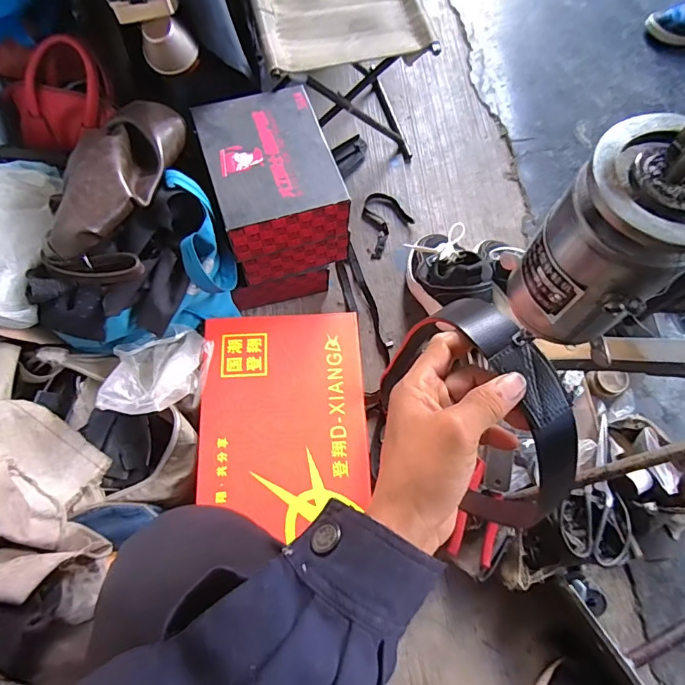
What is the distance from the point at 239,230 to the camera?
1.884 ft

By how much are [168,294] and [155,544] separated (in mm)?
332

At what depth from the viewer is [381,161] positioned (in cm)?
88.1

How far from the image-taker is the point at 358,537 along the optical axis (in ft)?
0.862

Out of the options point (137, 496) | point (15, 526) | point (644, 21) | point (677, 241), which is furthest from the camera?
point (644, 21)

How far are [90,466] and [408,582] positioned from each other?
0.475 meters

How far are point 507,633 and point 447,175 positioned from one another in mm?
751

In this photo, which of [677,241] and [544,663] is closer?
[677,241]

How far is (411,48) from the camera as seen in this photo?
2.199 feet

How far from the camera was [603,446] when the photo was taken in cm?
65.3

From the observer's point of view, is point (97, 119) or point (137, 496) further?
point (97, 119)

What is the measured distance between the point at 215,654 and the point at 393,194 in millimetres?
782

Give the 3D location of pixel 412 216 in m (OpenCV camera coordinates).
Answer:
(0.126, -0.228, 0.841)

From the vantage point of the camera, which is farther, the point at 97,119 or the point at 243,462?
the point at 97,119

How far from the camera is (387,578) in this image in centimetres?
24.9

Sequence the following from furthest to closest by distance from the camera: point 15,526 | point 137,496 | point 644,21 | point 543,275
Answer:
point 644,21 > point 137,496 > point 15,526 > point 543,275

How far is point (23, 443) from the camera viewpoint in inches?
21.18

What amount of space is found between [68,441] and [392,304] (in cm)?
51.0

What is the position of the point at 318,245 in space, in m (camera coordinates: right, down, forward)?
(-0.034, -0.139, 0.671)

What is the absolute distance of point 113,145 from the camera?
0.541 metres

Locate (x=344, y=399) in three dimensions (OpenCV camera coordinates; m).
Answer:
(0.003, 0.076, 0.613)

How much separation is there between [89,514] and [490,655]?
53.2cm

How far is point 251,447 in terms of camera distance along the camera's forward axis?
580mm
